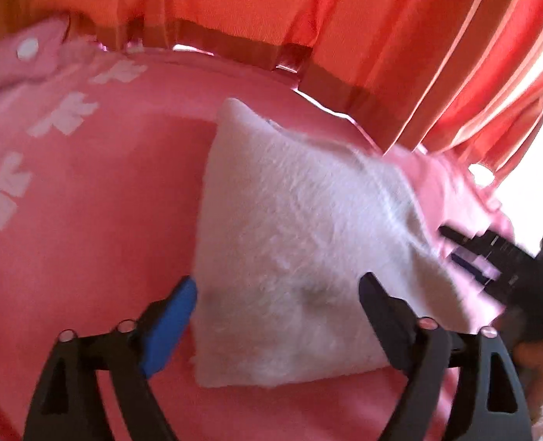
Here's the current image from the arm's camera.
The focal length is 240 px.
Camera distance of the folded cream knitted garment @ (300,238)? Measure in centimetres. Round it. 15 centimeters or so.
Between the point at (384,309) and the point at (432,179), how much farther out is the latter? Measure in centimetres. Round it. About 34 centimeters.
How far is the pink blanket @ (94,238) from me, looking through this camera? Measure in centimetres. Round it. Estimated at 17 centimeters.
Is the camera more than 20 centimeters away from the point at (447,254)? yes
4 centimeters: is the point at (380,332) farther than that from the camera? yes
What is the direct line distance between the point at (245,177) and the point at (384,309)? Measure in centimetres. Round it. About 13 centimeters apart.
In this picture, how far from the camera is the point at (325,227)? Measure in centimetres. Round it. Close to 16 centimeters.
